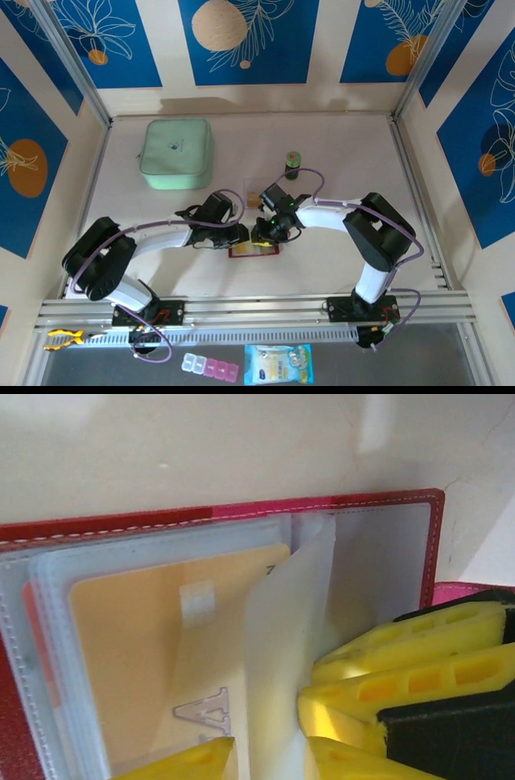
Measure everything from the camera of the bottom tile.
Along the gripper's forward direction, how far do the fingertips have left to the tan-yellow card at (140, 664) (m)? 0.006
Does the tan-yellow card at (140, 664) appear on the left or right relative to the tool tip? left
